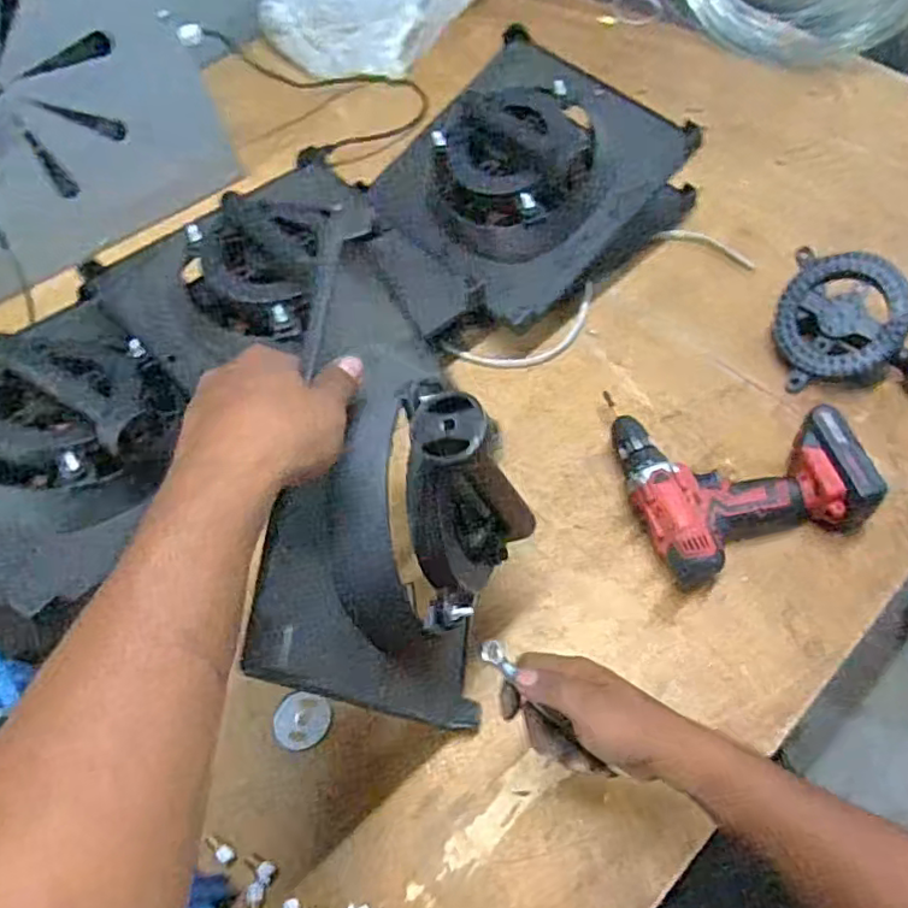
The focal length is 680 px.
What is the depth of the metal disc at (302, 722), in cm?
60.2
